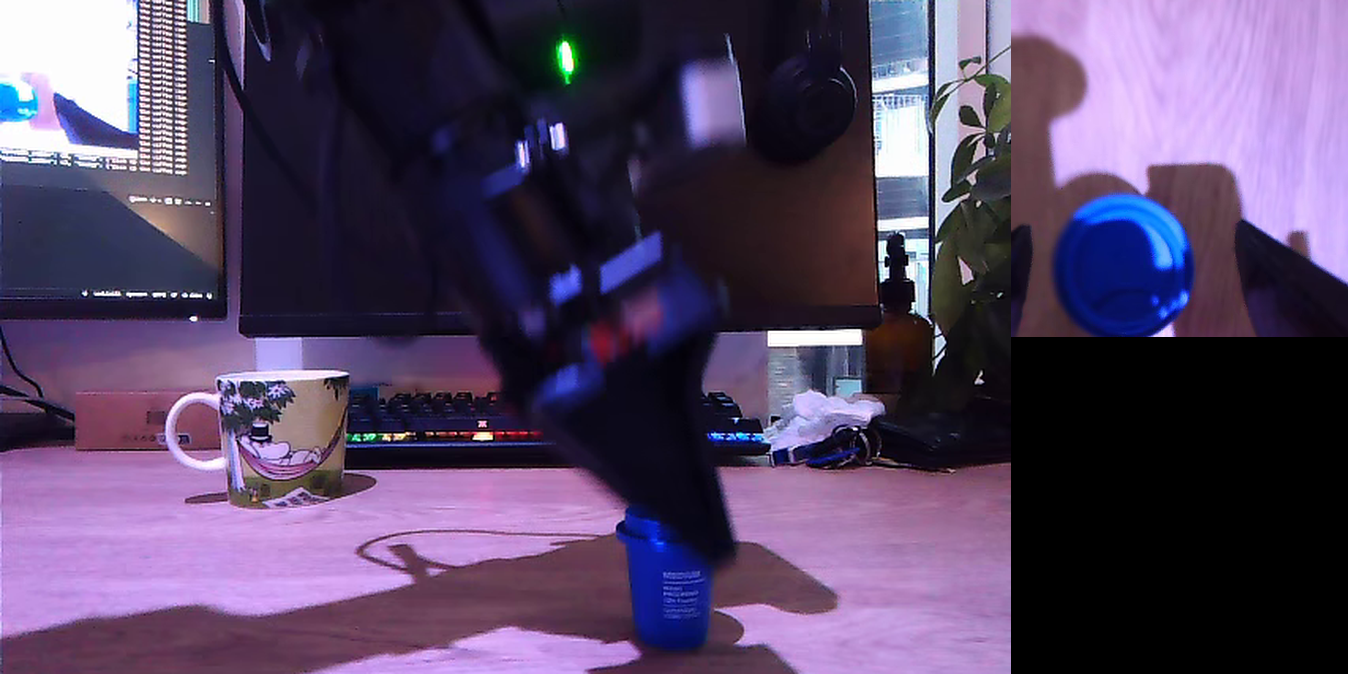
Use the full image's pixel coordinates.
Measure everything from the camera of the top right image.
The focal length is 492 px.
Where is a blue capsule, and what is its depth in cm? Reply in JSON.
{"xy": [1122, 268], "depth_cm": 12.6}
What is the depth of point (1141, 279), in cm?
12.6
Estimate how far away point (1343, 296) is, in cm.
8.6
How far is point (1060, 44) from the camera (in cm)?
18.0
